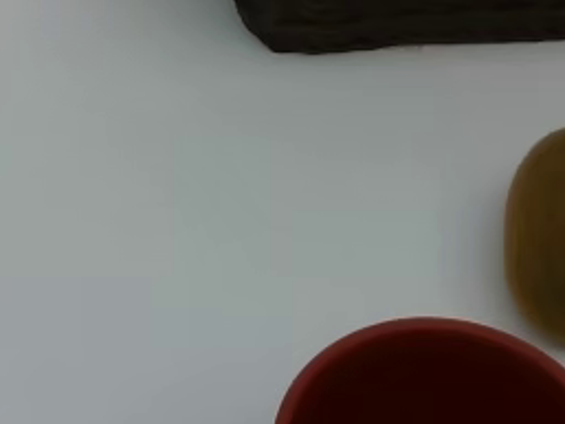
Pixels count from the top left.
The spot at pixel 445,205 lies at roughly 50.7 cm from the camera.
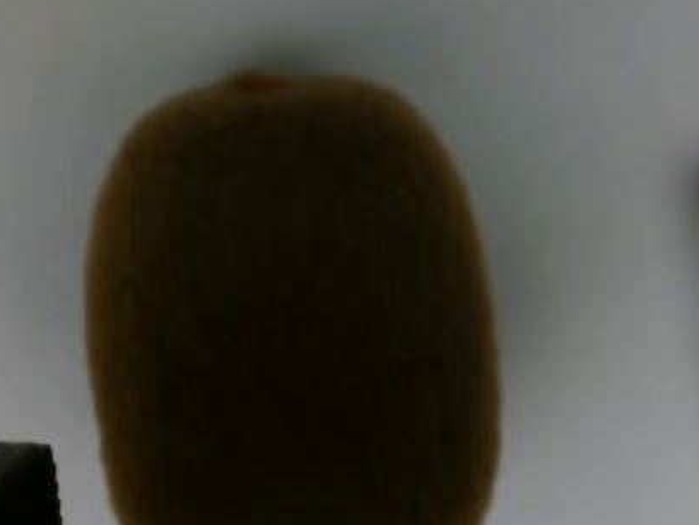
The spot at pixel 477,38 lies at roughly 16.1 cm from the camera.
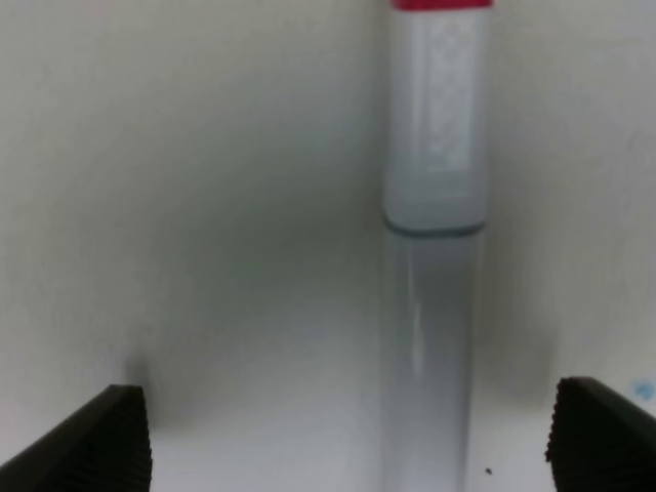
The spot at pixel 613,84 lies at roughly 9.8 cm from the camera.
